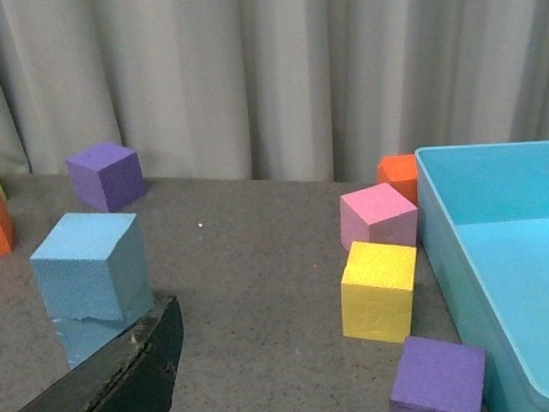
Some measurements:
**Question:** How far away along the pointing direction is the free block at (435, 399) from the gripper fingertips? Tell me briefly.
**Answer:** The approach-axis offset between the TCP and the free block at (435, 399) is 6.0 inches.

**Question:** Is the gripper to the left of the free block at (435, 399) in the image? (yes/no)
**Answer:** yes

